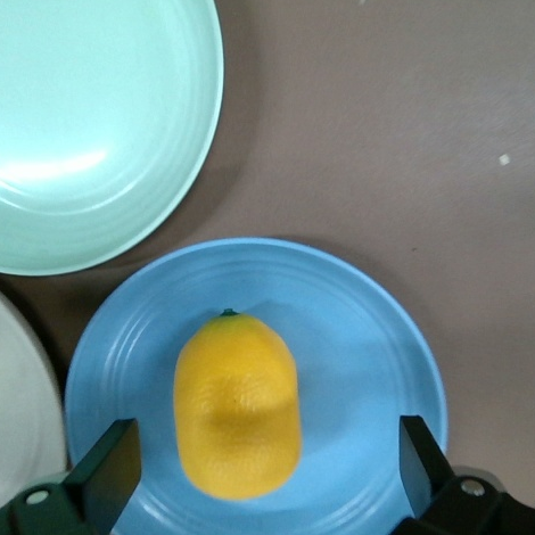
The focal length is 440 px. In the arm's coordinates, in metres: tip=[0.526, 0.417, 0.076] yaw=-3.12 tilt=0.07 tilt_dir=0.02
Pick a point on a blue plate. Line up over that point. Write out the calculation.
Blue plate: at (368, 371)
Going straight down, the gripper lands at: (277, 396)
Offset right in the image ≈ 0.043 m
Offset up in the image ≈ -0.005 m (measured parallel to the ground, though from here the point appears above the landing spot)
Image right, in the arm's axes = (cos(yaw), sin(yaw)) = (cos(-3.12), sin(-3.12)) = (-1.000, -0.022)
Image up, in the arm's axes = (-sin(yaw), cos(yaw)) = (0.022, -1.000)
Move = offset right × image right + offset up × image up = 0.043 × (-1.000, -0.022) + (-0.005) × (0.022, -1.000) = (-0.043, 0.004) m
Goal = tip + move = (0.526, 0.417) + (-0.043, 0.004) = (0.483, 0.421) m
Distance to move = √((-0.043)² + 0.004²) = 0.043 m
Lined up before moving (within 0.02 m)? 0.043 ≥ 0.02, so no
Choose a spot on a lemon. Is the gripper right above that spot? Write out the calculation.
Lemon: at (236, 387)
Going straight down, the gripper lands at: (277, 396)
Offset right in the image ≈ -0.017 m
Offset up in the image ≈ 0.006 m
Image right, in the arm's axes = (cos(yaw), sin(yaw)) = (cos(-3.12), sin(-3.12)) = (-1.000, -0.022)
Image up, in the arm's axes = (-sin(yaw), cos(yaw)) = (0.022, -1.000)
Move = offset right × image right + offset up × image up = -0.017 × (-1.000, -0.022) + 0.006 × (0.022, -1.000) = (0.017, -0.006) m
Goal = tip + move = (0.526, 0.417) + (0.017, -0.006) = (0.543, 0.411) m
Distance to move = √(0.017² + (-0.006)²) = 0.018 m
Lined up (within 0.02 m)? 0.018 < 0.02, so yes
